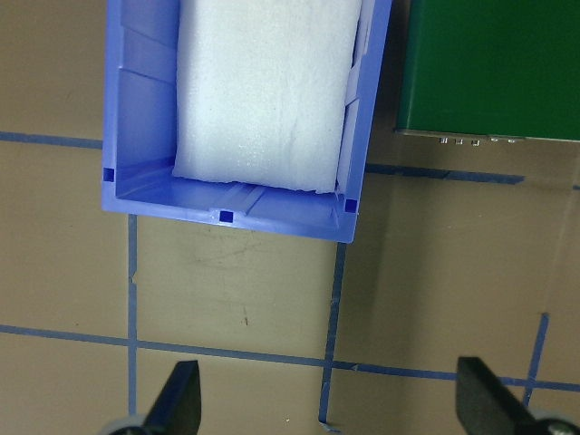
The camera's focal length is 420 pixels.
- I'd like the distance from the camera to the spot at (532, 109). Use cm.
= 37
- I'd like the distance from the camera to the spot at (488, 210). Use cm.
= 47
- I'd like the distance from the camera to the spot at (176, 171). Use cm.
= 44
- I'd like the distance from the camera to the spot at (244, 361). Use cm.
= 53
